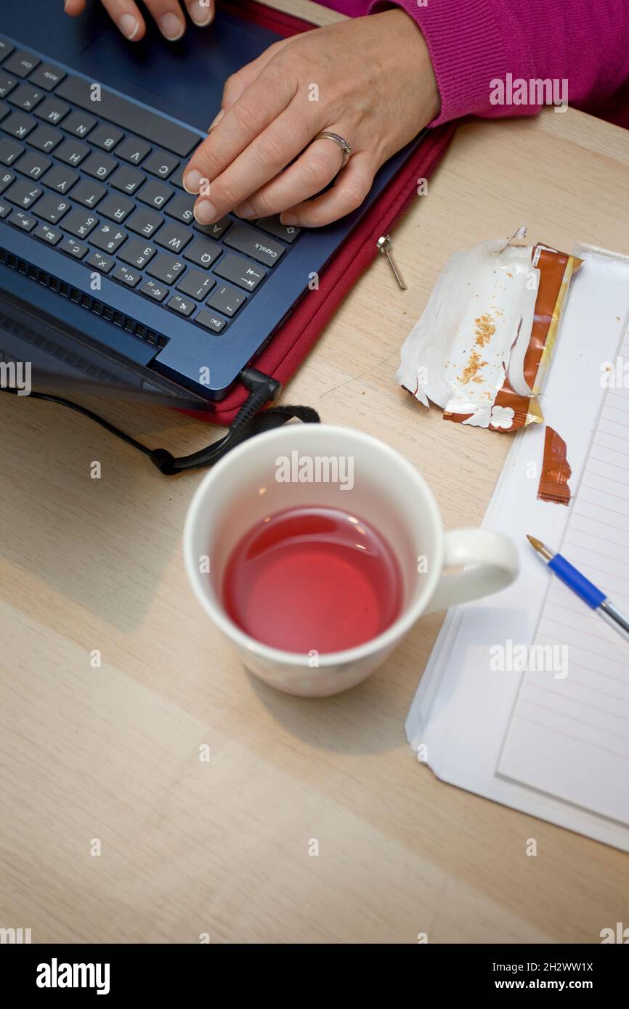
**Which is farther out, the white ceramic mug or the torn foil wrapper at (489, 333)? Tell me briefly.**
I think the torn foil wrapper.

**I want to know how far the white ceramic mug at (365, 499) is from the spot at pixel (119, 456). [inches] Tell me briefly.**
It comes to 4.9 inches.

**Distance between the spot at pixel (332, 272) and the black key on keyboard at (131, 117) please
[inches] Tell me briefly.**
roughly 4.9 inches

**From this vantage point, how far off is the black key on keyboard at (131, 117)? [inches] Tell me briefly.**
That's 16.9 inches.

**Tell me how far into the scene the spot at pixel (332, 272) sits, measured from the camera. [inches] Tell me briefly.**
That's 16.3 inches.

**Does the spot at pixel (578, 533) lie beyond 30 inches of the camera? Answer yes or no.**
No.

